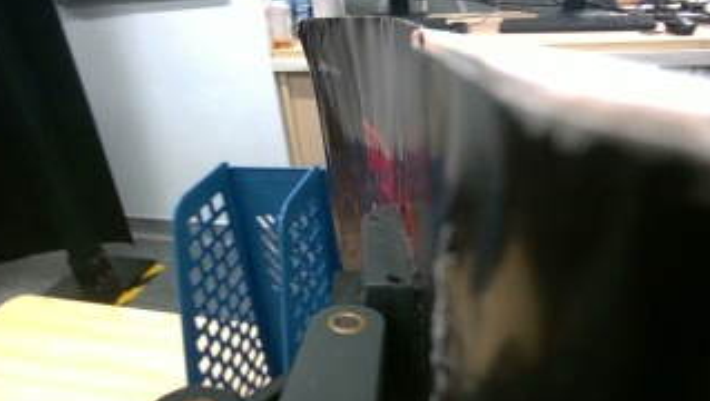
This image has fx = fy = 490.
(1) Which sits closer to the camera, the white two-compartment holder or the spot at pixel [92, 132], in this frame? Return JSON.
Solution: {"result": null}
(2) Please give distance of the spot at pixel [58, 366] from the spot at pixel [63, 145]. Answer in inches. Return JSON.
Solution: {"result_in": 47.2}
